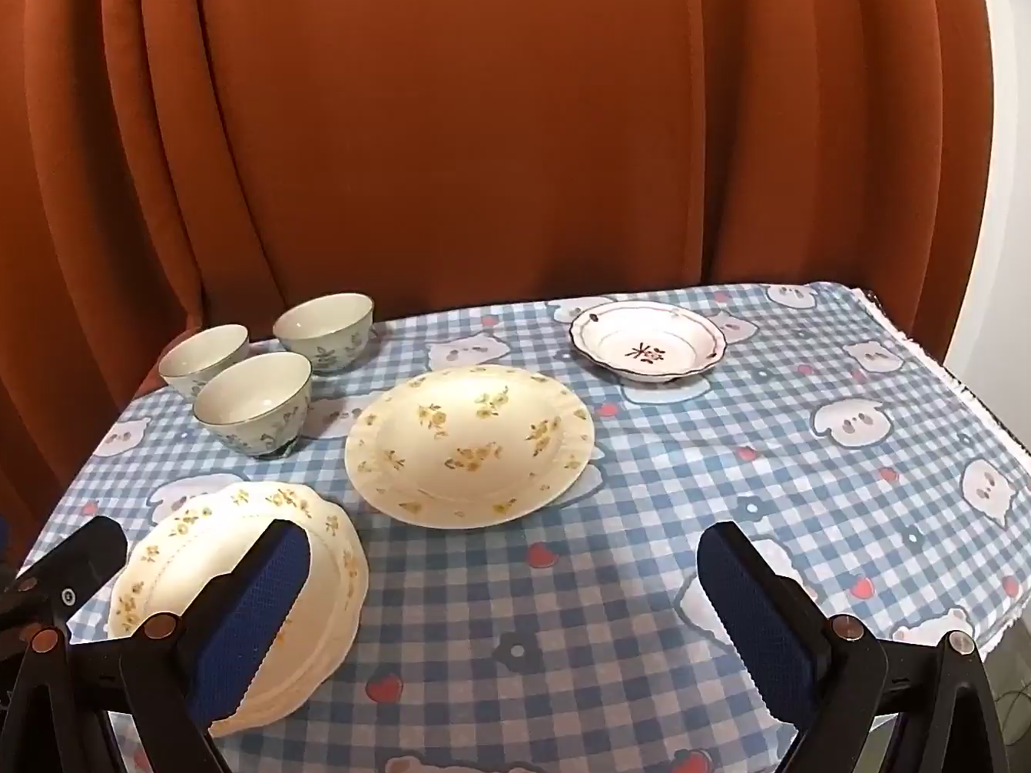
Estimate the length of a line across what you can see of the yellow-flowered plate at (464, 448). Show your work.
Real size ≈ 20.0 cm
Opposite edges: (346, 465), (593, 429)
Size in the image = √((593 − 346)² + (465 − 429)²) = 250 px
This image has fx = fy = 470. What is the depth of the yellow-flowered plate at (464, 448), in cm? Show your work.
Depth = focal length × real size ÷ size in the image = 470 × 20.0 ÷ 250 = 37.6 cm
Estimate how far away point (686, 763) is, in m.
0.184
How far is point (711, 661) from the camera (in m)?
0.235
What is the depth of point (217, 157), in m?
0.456
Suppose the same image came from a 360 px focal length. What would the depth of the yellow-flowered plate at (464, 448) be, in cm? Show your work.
Depth = focal length × real size ÷ size in the image = 360 × 20.0 ÷ 250 = 28.8 cm
